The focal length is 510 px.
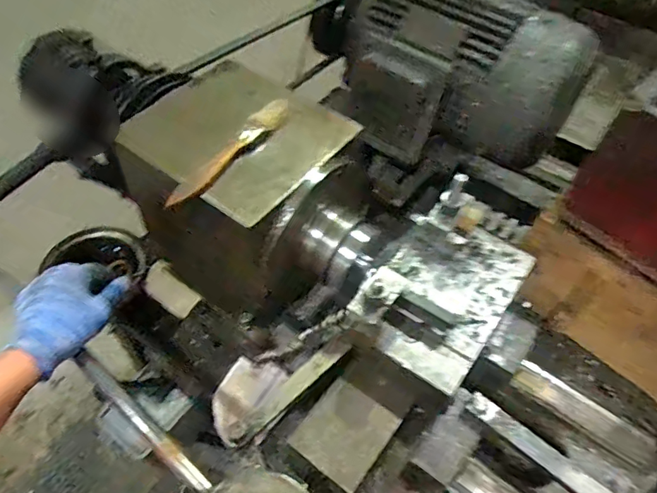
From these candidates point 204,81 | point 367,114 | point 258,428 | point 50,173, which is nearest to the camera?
point 258,428

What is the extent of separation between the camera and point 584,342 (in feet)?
2.13

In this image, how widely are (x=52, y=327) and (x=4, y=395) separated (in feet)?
0.23

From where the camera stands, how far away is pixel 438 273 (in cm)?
49.6

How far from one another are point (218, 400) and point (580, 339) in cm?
46.6

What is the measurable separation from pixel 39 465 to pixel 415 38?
4.236ft

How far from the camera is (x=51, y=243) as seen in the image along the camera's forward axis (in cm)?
69.4

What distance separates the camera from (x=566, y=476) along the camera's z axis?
43.1 cm

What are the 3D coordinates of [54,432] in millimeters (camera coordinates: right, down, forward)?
(-698, 472, 1278)

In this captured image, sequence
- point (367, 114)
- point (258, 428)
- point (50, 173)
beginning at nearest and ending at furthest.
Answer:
point (258, 428), point (50, 173), point (367, 114)

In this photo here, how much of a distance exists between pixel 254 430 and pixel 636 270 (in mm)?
442

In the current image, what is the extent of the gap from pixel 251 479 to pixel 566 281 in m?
0.44

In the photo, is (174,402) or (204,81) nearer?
(204,81)

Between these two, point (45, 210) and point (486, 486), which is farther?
point (45, 210)

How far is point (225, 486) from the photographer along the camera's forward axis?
0.40m

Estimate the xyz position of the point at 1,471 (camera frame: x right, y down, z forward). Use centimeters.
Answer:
(-78.2, 53.8, 120.0)

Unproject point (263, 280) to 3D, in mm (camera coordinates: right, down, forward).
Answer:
(-61, 31, 468)

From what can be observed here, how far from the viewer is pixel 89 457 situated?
1267 mm

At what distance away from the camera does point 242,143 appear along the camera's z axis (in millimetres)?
437

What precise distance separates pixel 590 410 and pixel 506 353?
96 millimetres

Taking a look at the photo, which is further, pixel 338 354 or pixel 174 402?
pixel 174 402

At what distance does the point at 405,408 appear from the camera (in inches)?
17.88

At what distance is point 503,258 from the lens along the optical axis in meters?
0.51
